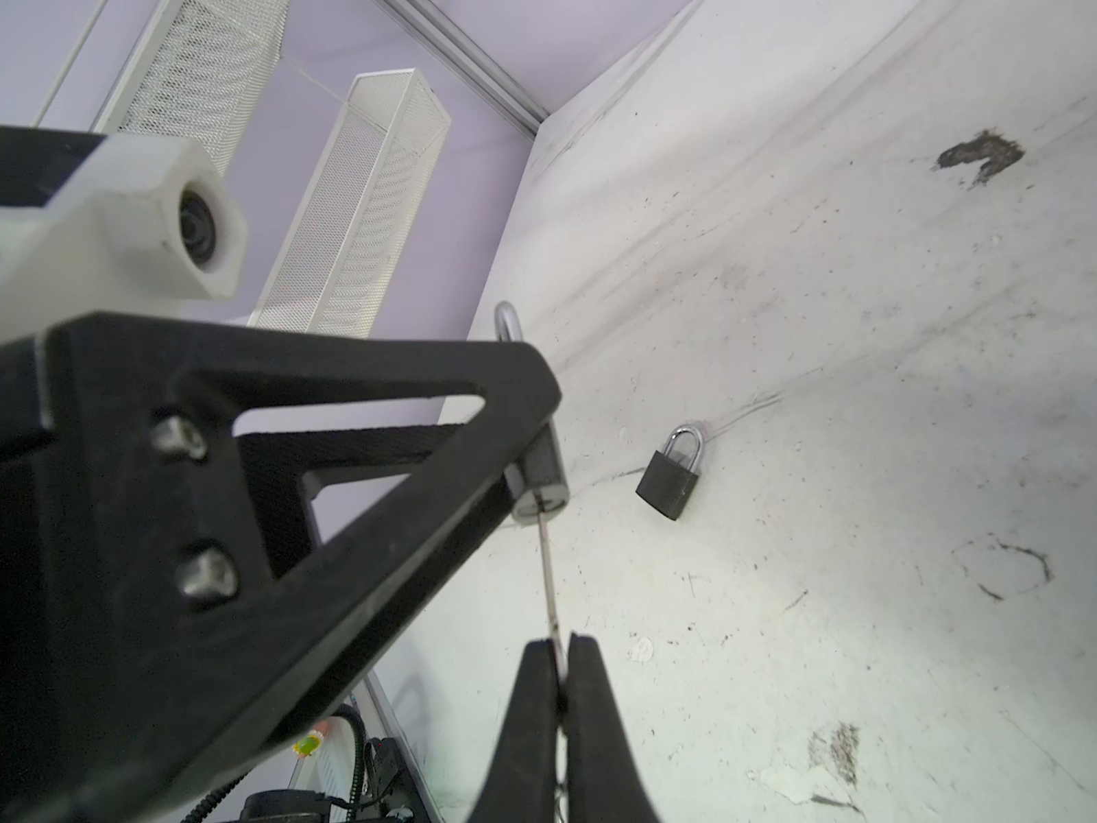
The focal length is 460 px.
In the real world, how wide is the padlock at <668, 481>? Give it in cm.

3.0 cm

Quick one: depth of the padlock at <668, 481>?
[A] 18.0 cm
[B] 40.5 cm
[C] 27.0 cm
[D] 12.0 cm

C

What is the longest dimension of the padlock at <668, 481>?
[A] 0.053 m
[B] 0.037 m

A

